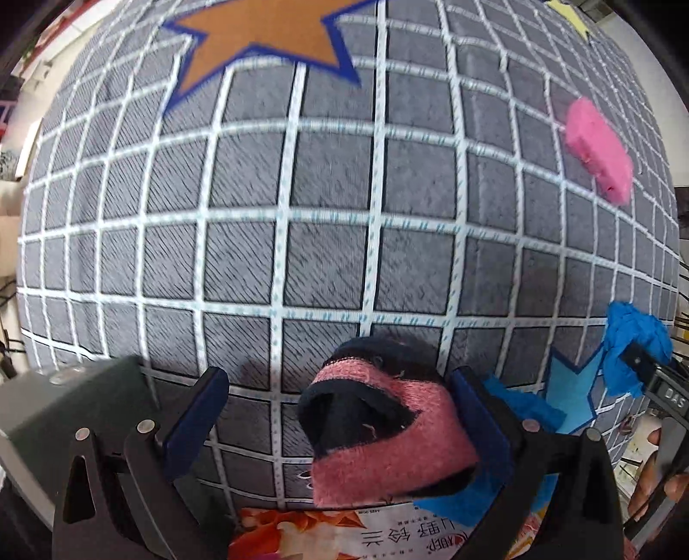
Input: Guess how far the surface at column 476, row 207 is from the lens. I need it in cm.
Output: 11.6
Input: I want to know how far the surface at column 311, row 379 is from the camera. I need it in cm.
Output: 12.7
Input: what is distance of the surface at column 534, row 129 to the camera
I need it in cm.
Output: 10.8
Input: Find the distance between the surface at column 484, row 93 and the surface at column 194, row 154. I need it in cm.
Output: 16.6
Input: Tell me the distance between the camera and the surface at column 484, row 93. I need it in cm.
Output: 10.4
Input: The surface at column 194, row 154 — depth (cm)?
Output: 10.7
